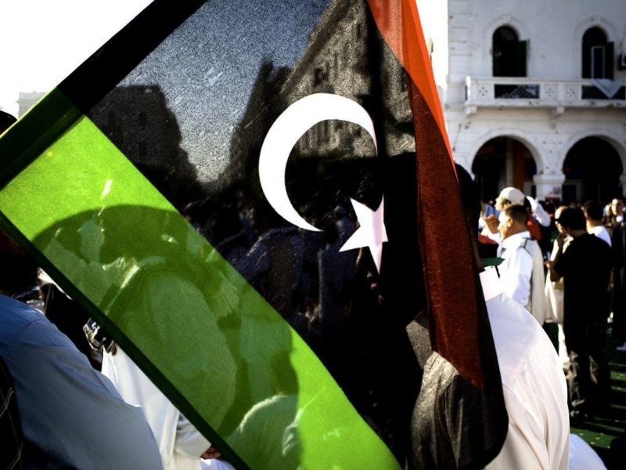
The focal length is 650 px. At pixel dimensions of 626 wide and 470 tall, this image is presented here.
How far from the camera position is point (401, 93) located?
114 centimetres

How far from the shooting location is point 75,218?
1052 mm

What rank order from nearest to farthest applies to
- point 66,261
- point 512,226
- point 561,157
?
1. point 66,261
2. point 512,226
3. point 561,157

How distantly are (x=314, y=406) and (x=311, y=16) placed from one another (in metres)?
0.67

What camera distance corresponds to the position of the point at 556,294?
5.62m

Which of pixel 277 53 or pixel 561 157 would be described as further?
pixel 561 157

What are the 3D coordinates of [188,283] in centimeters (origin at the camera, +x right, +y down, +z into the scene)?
(-21, 8, 109)

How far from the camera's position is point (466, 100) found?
63.7 ft

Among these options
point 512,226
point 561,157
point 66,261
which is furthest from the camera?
point 561,157

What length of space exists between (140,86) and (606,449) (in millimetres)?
4517

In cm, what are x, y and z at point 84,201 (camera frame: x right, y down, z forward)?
(-37, -5, 106)

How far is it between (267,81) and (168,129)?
187 millimetres

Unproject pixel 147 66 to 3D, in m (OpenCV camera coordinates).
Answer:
(-0.27, -0.28, 1.07)

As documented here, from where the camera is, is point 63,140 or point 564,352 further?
point 564,352

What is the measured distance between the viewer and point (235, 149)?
1109 mm

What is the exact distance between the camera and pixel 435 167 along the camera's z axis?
1.14 meters

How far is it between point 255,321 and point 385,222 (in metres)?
0.29

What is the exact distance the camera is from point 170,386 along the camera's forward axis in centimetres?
106

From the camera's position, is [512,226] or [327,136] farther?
[512,226]

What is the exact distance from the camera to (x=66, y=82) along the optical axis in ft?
3.39

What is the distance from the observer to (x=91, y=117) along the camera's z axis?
1055 millimetres

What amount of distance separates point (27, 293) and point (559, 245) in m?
5.16

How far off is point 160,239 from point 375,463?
0.53 m
